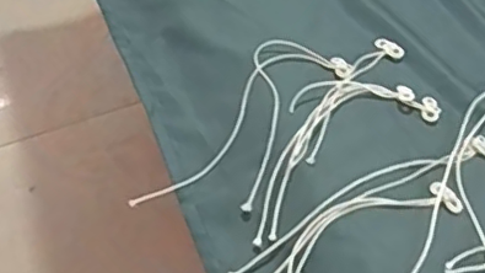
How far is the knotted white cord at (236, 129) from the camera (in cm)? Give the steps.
Edges: (274, 39), (131, 207)
Physical size ≈ 15.4 cm
Size in pixels = √((274 − 131)² + (207 − 39)²) = 221 px
Focal length ≈ 680 px
Distance from the camera = focal length × physical size / size in pixels = 680 × 15.4 / 221 = 47.4 cm
